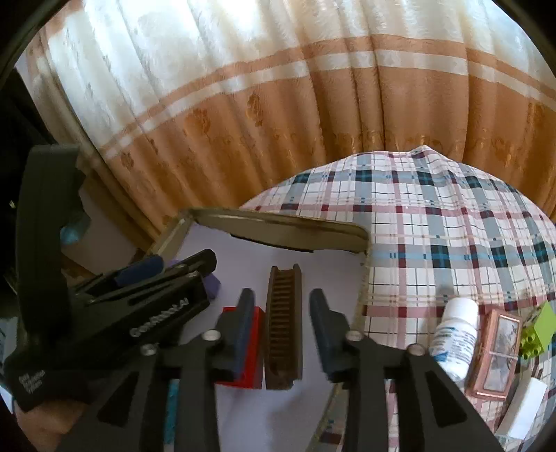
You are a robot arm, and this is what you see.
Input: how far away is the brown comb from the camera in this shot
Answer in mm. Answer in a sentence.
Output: The distance between the lens and the brown comb is 144 mm.
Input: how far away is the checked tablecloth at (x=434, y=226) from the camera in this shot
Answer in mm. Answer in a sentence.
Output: The distance between the lens and the checked tablecloth is 175 mm.
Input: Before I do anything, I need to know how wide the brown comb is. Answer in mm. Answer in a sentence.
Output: A gripper closing on the brown comb needs an opening of about 27 mm.
